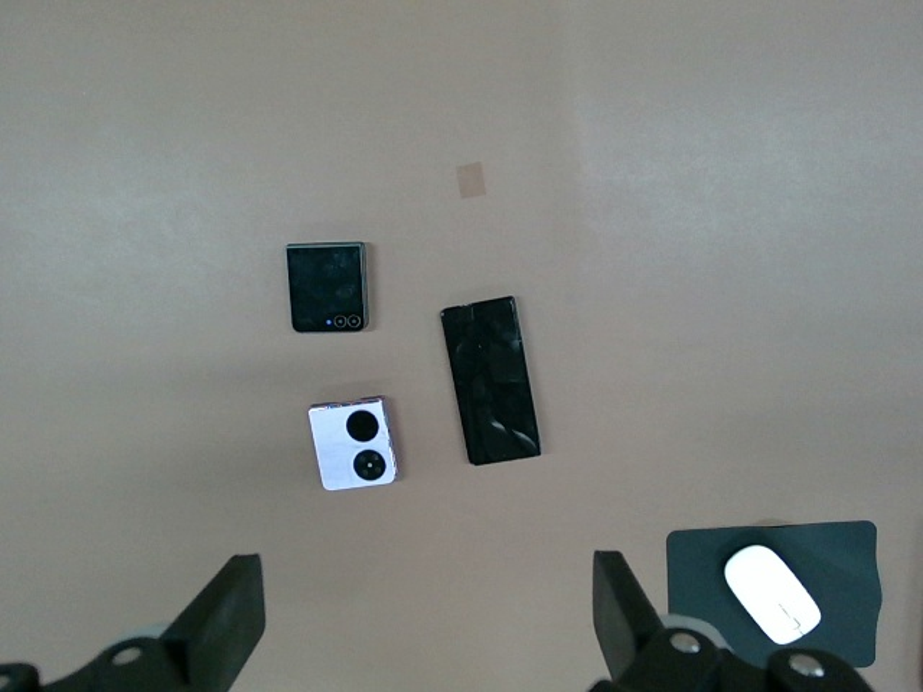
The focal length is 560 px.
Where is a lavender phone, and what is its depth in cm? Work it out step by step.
Position in the image: (355, 444)
Opposite edges: (346, 406), (360, 487)
Apparent size = sqrt((360 - 346)^2 + (487 - 406)^2) = 82 px
True size: about 8.3 cm
Depth = focal length * true size / apparent size = 560 * 8.3 / 82 = 56.7 cm
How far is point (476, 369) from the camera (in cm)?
54.0
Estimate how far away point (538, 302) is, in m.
0.532
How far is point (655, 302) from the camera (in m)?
0.526
